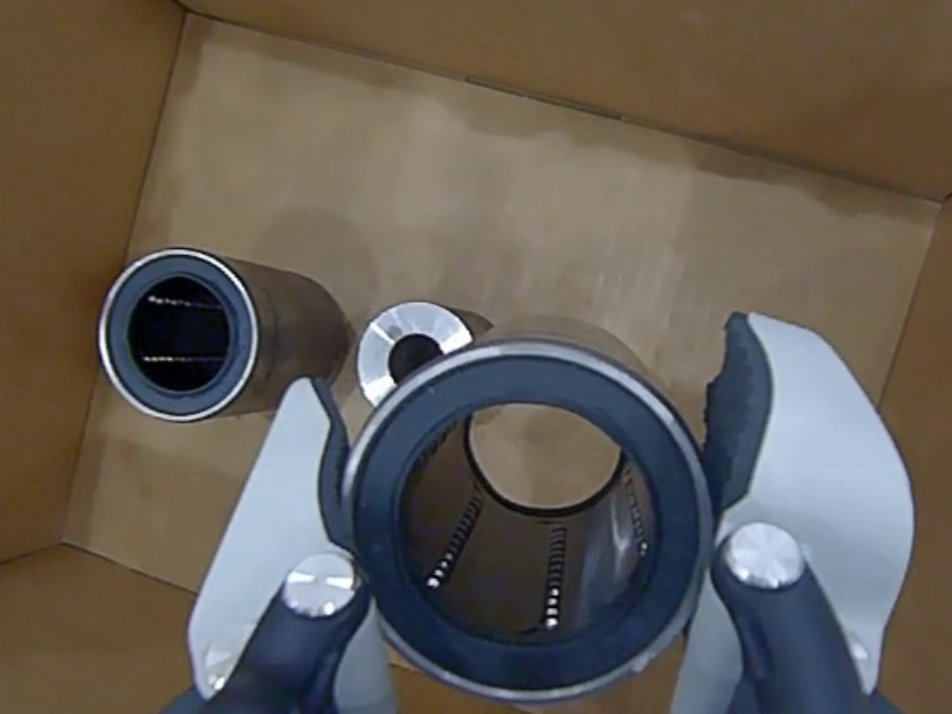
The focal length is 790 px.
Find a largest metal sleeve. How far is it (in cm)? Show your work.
Location: (514, 600)
Endpoints: (466, 348), (598, 688)
Span in the image = sqrt((598 - 466)^2 + (688 - 348)^2) = 365 px
True span ≈ 4.6 cm
Depth = focal length * true span / span in the image = 790 * 4.6 / 365 = 10.0 cm
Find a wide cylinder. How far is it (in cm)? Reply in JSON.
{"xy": [199, 334], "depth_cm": 26.1}
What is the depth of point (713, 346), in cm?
27.5
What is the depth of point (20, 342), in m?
0.264
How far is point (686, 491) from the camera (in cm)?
9.4
